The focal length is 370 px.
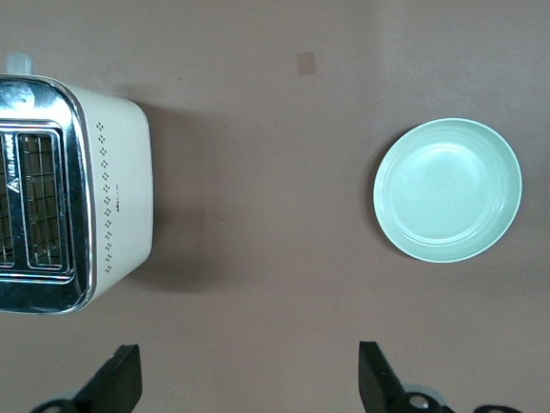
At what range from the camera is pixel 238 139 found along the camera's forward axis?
0.530m

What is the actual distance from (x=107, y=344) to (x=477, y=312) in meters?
0.584

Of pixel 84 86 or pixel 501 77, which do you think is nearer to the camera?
pixel 501 77

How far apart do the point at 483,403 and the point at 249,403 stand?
0.372 metres

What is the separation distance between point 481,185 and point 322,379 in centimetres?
37.9

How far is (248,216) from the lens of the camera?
54.7cm

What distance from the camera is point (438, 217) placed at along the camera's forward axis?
1.712 ft

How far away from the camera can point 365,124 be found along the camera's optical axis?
1.692 ft

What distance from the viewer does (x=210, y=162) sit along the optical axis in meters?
0.537

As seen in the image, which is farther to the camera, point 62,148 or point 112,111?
point 112,111

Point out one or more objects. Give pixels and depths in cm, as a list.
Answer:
- cream toaster [58,194]: 37.1 cm
- mint-green plate [448,189]: 51.5 cm

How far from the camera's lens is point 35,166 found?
384 mm

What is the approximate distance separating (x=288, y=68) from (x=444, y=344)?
1.554 ft

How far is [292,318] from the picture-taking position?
568mm

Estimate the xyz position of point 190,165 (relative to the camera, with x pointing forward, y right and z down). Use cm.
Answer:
(54.0, -12.3, -6.0)

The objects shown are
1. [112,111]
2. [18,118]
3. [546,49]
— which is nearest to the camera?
[18,118]

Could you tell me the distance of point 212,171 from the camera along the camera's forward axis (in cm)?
53.9

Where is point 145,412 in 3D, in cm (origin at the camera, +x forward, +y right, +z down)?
(61.1, -21.9, 34.7)
